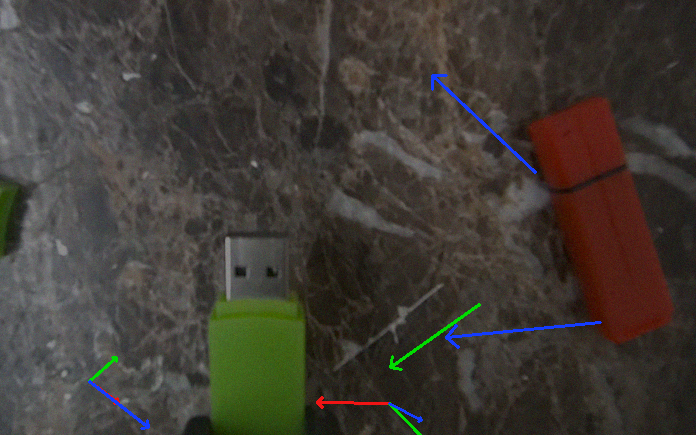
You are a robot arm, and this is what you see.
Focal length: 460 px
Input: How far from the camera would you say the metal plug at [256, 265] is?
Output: 3.4 in
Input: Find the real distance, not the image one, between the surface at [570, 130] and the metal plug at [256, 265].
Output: 3.2 in
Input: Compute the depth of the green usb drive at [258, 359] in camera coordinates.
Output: 3.5 in
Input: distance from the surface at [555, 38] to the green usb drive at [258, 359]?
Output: 4.0 in
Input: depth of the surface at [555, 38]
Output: 4.9 in
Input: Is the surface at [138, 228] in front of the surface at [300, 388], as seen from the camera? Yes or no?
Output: no
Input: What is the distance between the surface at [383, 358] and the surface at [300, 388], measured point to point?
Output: 1.6 in
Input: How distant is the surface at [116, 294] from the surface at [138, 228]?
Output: 0.7 in
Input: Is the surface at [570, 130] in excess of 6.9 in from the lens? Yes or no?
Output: no
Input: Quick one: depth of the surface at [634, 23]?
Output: 5.0 in
